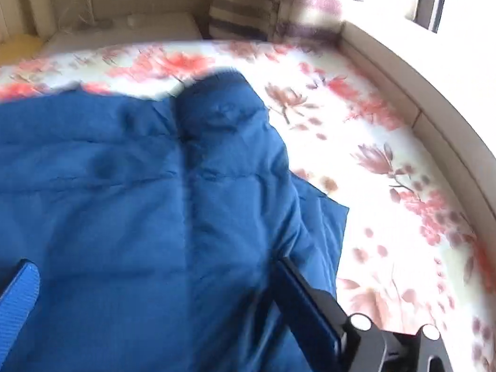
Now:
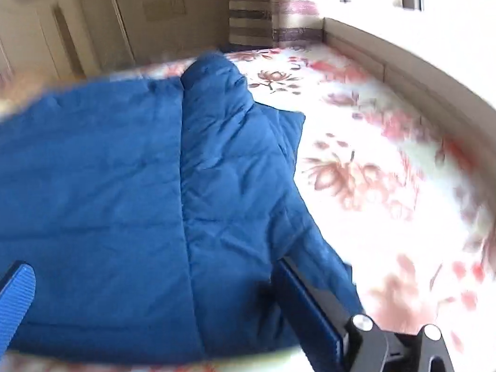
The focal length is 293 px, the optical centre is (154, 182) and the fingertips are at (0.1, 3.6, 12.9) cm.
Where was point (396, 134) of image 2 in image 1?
[433, 231]
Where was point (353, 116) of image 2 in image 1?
[391, 194]
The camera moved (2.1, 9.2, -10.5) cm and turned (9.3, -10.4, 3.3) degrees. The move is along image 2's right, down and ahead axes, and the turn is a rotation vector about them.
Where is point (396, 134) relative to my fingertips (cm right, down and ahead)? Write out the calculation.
In image 1: (433, 231)
Lens distortion: too large to triangulate
Estimated depth: about 20.5 cm
Right of the camera: about 23.1 cm
Down from the camera: about -4.6 cm
Offset = (right, down, depth) - fingertips = (23.1, -4.6, 20.5) - (0.1, 3.6, 12.9) = (23.0, -8.2, 7.6) cm
Would the fingertips close on that exact spot? no
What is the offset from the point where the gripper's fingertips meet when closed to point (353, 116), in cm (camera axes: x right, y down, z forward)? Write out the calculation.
In image 1: (391, 194)
Lens distortion: too large to triangulate
Estimated depth: about 24.8 cm
Right of the camera: about 20.7 cm
Down from the camera: about -6.9 cm
Offset = (right, down, depth) - fingertips = (20.7, -6.9, 24.8) - (0.1, 3.6, 12.9) = (20.6, -10.5, 11.9) cm
Would the fingertips close on that exact spot? no
